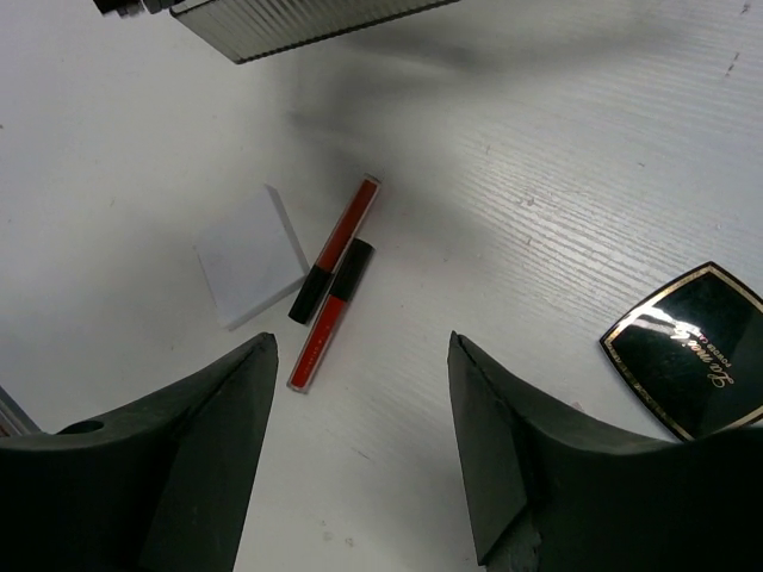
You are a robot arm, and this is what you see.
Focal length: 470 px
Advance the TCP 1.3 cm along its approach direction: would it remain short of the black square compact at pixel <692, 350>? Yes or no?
yes
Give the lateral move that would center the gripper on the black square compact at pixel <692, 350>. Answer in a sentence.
The lateral shift required before the jaws line up with the black square compact at pixel <692, 350> is 14.6 cm right.
